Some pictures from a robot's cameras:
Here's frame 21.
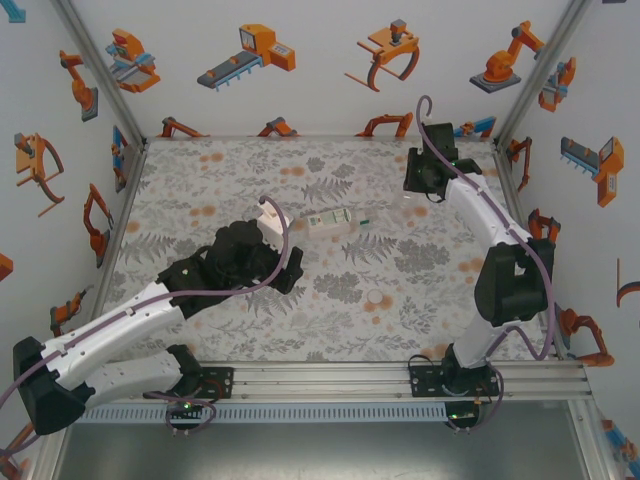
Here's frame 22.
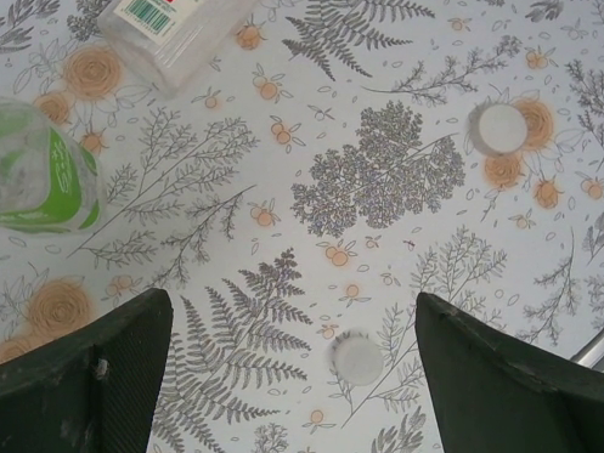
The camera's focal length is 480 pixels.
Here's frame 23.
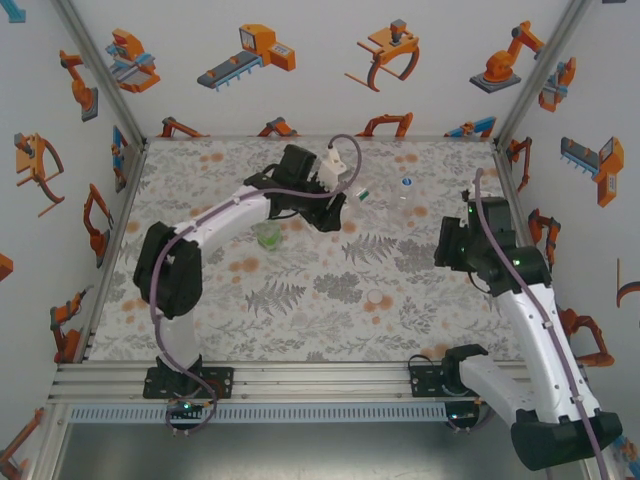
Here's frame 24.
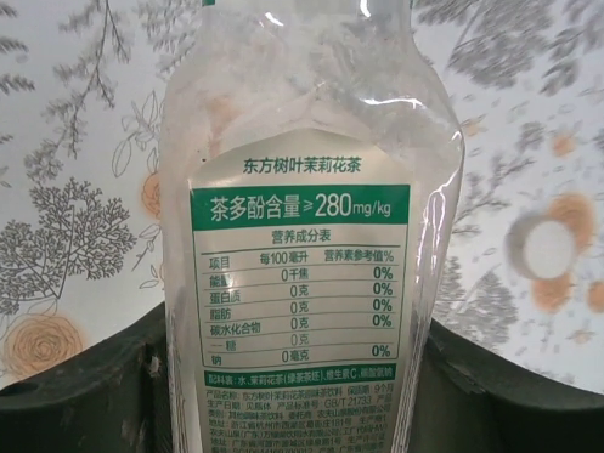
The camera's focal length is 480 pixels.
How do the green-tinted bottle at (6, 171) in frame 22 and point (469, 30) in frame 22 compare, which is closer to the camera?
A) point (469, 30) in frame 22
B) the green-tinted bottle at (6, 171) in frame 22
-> B
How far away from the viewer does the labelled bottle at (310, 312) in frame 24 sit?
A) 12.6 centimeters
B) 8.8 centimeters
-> B
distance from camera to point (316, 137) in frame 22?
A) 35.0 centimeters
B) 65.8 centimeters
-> A
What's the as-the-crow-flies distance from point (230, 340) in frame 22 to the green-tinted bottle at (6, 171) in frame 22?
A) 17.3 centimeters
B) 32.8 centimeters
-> A
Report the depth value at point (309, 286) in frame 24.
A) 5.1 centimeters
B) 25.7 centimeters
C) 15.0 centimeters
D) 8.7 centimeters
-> D
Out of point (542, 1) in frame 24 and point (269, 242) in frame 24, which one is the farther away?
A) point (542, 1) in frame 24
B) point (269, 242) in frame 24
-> A
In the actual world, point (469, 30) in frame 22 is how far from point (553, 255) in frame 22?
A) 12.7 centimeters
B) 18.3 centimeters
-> B
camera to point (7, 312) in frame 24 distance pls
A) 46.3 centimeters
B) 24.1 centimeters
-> B
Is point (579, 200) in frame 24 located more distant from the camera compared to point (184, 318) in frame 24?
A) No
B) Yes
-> B
